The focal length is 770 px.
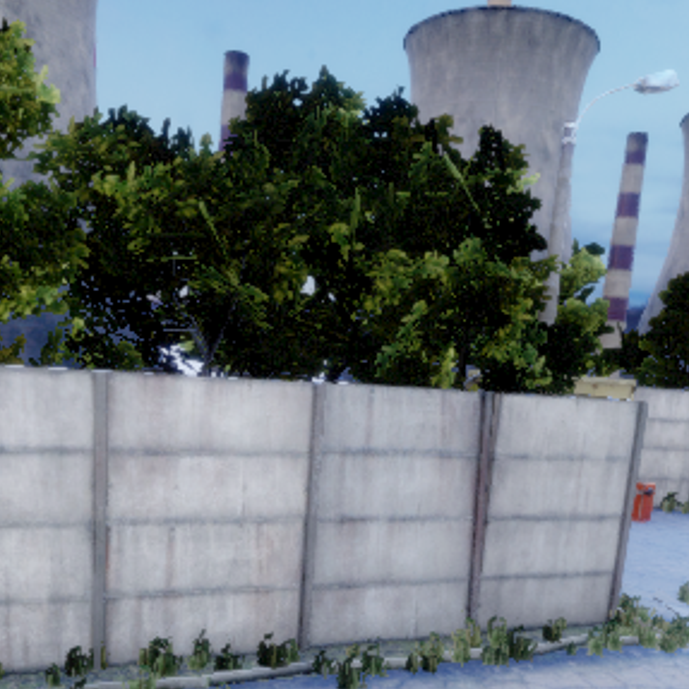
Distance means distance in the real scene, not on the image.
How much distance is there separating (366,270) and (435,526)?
4.89 metres

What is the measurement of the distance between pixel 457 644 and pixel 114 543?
490cm

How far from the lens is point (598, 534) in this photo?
12.1 meters

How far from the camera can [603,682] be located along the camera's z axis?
9.76 meters

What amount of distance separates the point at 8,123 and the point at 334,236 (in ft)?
18.0

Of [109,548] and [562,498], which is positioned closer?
[109,548]

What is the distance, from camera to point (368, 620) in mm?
10610

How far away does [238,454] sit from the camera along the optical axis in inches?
388

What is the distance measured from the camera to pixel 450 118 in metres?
17.5

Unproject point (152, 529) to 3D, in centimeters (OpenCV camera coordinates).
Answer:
(-243, 237, 943)

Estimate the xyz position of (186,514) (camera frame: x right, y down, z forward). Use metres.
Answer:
(-2.03, 2.22, 9.59)

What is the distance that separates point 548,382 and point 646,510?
9.95m

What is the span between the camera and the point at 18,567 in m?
8.82

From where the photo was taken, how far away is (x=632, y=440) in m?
12.3

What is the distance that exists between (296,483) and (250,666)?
2510 millimetres

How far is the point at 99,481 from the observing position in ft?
29.9

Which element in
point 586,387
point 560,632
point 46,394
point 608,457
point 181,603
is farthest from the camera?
point 586,387

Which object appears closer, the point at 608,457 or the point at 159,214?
the point at 608,457

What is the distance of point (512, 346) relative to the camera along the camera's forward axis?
1426 centimetres

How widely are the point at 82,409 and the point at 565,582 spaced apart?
25.7 feet

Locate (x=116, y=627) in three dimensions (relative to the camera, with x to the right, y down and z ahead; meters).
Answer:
(-2.91, 3.62, 9.26)

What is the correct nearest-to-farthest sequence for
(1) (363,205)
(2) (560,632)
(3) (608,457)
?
(2) (560,632) → (3) (608,457) → (1) (363,205)

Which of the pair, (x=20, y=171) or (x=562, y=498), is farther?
(x=20, y=171)
